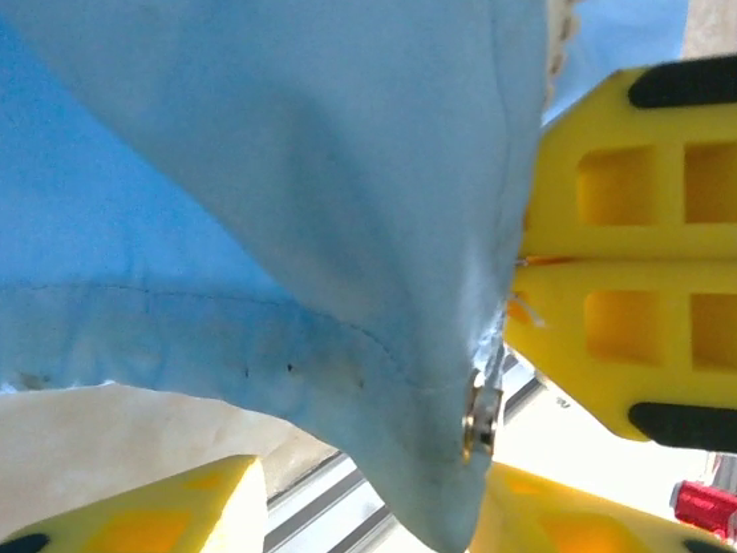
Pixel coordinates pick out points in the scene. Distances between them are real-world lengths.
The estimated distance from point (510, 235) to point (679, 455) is 76.7 cm.
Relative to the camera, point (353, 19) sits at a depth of 6.2 cm.
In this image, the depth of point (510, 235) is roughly 7.4 cm.
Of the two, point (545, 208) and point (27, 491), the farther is point (27, 491).
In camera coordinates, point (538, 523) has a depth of 6.7 cm.
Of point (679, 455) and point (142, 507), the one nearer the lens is point (142, 507).
